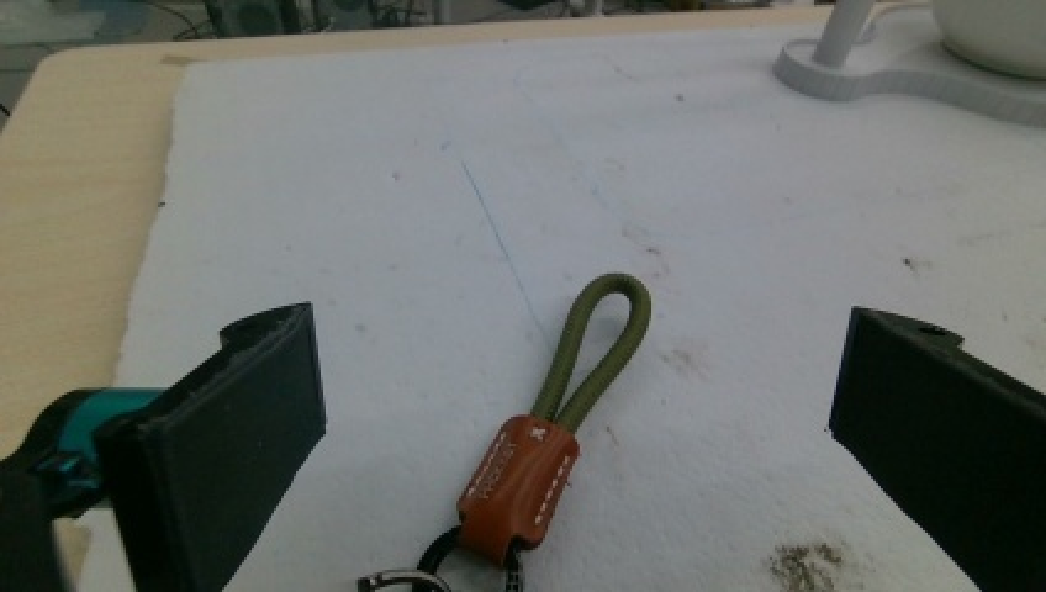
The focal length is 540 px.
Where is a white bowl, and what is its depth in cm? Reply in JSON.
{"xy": [992, 30], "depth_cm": 33.1}
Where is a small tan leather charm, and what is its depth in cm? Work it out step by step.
Location: (509, 499)
Endpoints: (484, 553), (549, 422)
Span in the image = sqrt((549 - 484)^2 + (553 - 422)^2) = 146 px
Physical span: about 3.8 cm
Depth = focal length * physical span / span in the image = 540 * 3.8 / 146 = 14.1 cm
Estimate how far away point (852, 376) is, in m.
0.092
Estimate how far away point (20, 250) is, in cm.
23.2
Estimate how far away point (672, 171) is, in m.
0.270
